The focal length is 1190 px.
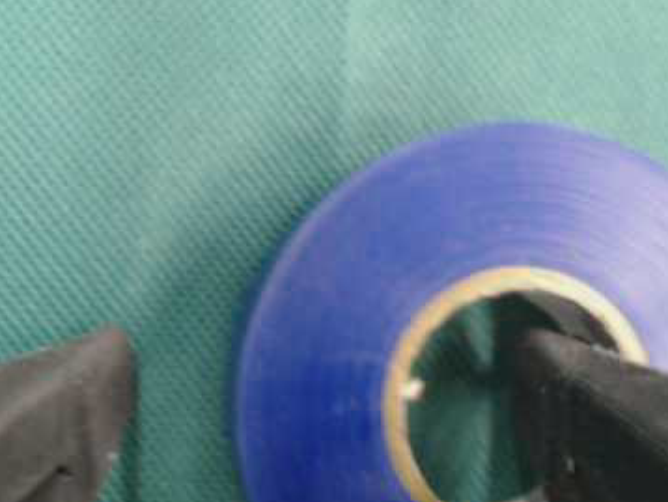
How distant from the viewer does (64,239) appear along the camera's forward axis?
0.518 ft

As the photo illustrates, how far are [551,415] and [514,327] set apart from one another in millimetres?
25

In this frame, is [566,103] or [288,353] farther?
[566,103]

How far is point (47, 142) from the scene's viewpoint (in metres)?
0.158

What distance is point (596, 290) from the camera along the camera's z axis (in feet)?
0.510

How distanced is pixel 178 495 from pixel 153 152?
0.047m

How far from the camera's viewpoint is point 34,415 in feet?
0.423

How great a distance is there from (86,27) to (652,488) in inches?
3.69

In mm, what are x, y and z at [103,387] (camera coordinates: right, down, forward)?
(-29, 17, 147)

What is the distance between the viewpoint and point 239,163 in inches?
6.46

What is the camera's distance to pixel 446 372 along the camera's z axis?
17.0 cm

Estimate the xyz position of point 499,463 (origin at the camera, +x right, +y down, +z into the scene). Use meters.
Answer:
(0.024, 0.031, 0.171)

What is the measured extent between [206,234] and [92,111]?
0.074ft

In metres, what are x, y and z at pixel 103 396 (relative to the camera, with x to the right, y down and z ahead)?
(-0.029, 0.018, 0.146)

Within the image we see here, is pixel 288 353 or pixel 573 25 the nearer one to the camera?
pixel 288 353

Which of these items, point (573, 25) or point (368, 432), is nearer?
point (368, 432)

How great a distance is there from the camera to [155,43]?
16.2 centimetres

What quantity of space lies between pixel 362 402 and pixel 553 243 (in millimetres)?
32

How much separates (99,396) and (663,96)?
94 millimetres

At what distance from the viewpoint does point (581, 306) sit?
6.17 inches

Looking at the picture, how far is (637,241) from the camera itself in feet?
0.515
